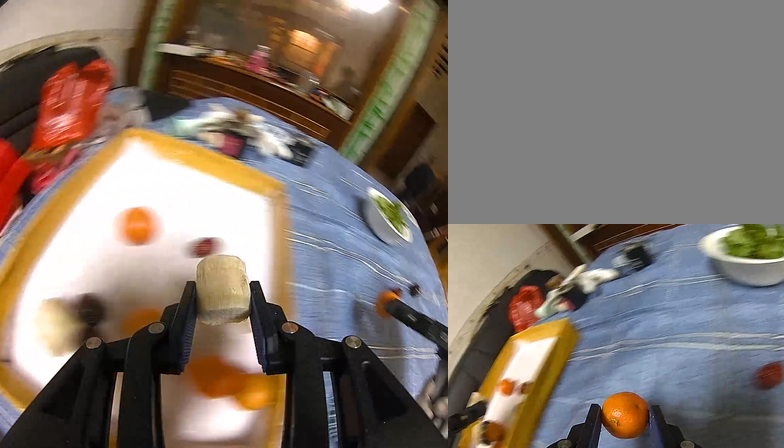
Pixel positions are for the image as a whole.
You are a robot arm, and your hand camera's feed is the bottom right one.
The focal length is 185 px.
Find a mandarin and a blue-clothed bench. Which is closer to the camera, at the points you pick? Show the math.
Mandarin: pixel (625, 415), depth ≈ 11.5 cm
Blue-clothed bench: pixel (686, 322), depth ≈ 20.4 cm
Comparison: 11.5 < 20.4
Answer: mandarin
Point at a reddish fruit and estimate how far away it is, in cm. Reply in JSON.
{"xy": [770, 374], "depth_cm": 11.0}
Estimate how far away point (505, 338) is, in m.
1.06
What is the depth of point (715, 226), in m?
0.33
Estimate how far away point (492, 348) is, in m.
1.00
